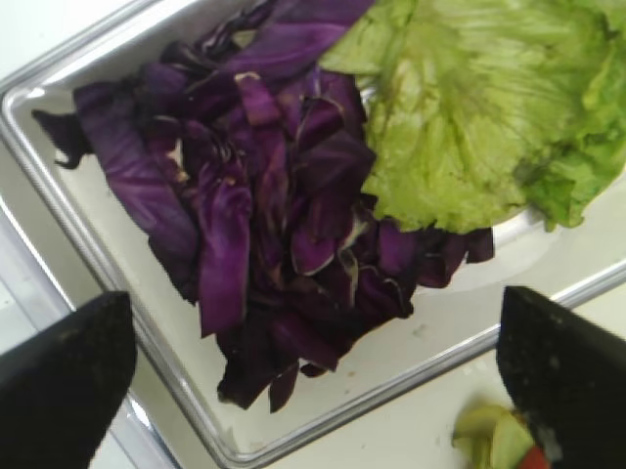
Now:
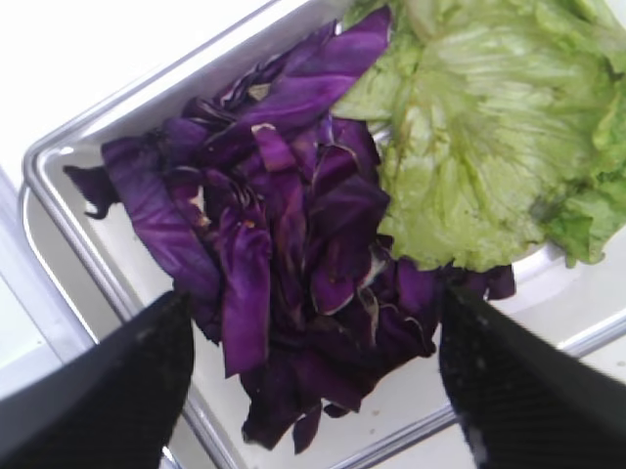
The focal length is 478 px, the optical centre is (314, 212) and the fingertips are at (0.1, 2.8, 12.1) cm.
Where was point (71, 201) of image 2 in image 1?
[40, 148]
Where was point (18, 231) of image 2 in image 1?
out of view
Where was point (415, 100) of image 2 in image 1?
[407, 52]
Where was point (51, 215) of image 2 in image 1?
[18, 161]
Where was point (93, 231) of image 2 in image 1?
[64, 182]
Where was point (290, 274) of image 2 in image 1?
[270, 233]
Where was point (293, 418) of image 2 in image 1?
[270, 378]
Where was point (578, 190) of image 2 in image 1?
[563, 152]
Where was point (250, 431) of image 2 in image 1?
[226, 390]
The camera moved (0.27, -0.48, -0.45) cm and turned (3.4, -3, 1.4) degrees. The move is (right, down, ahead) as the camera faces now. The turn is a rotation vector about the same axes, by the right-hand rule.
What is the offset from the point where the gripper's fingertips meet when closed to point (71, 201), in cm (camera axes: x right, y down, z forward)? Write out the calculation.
Match in image 1: (40, 148)
Lens distortion: small
Without the rotation = (40, 148) rotated by (-3.4, 3, -1.4) degrees = (73, 184)
Parallax in y = 184 - 201 = -17 px
Pixels from centre = 184 - 212 = -28 px
Depth = (focal length * move down - pixels from centre * move ahead) / parallax = (478 * (-0.48) - (-28) * (-0.45)) / (-17) = (-229.44 - 12.6) / (-17) = -242.04 / (-17) = 14.2 cm
Right of the camera = (x - centre x) * depth / focal length = (71 - 314) * 14.2 / 478 = -7.2 cm
Down from the camera = (y - centre y) * depth / focal length = (201 - 212) * 14.2 / 478 = -0.3 cm
Offset = (right, down, depth) - fingertips = (-7.2, -0.3, 14.2) - (0.1, 2.8, 12.1) = (-7.3, -3.1, 2.1) cm
Would the fingertips close on that exact spot? no
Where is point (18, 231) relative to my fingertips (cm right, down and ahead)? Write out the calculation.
Match in image 1: out of view, so can't triangulate
Depth by eye: about 18.9 cm
Right of the camera = (x - centre x) * depth / focal length = (18 - 314) * 18.9 / 478 = -11.7 cm
Down from the camera = (y - centre y) * depth / focal length = (231 - 212) * 18.9 / 478 = 0.8 cm
Offset = (right, down, depth) - fingertips = (-11.7, 0.8, 18.9) - (0.1, 2.8, 12.1) = (-11.8, -2.0, 6.8) cm
Would the fingertips close on that exact spot? no
